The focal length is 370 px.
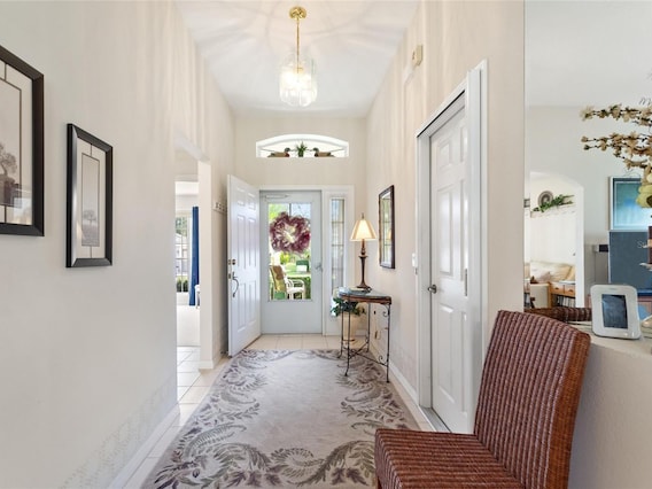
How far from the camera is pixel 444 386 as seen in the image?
256 centimetres

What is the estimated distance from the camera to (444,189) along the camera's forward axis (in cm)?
252

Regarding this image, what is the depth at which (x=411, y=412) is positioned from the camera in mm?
2781

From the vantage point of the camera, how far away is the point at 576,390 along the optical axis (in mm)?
1102

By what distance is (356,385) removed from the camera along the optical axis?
130 inches

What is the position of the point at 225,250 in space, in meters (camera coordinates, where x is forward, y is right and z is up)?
(4.38, -1.21, -0.08)

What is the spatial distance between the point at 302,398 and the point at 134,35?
2.77 metres

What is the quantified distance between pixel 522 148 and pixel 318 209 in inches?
145

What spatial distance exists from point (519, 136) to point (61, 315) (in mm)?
2004

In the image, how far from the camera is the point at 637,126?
1.11 metres

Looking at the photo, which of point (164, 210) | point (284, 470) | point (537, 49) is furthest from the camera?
point (164, 210)

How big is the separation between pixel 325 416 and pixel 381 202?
7.56 feet

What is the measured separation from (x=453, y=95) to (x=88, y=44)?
1.84 meters

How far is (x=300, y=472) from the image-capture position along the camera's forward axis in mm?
2052

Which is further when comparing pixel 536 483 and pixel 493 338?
pixel 493 338

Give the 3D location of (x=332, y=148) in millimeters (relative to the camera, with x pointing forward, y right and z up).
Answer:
(5325, 83, 1380)

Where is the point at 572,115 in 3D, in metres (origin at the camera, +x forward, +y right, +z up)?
(1.28, 0.83, 0.44)

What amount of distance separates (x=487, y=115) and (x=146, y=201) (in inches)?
78.2

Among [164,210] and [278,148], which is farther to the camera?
[278,148]

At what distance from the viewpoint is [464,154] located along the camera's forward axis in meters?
2.20

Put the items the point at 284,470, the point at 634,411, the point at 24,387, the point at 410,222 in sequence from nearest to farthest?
the point at 634,411, the point at 24,387, the point at 284,470, the point at 410,222

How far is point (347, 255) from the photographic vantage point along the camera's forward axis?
5.08 m

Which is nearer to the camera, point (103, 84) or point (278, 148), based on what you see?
point (103, 84)
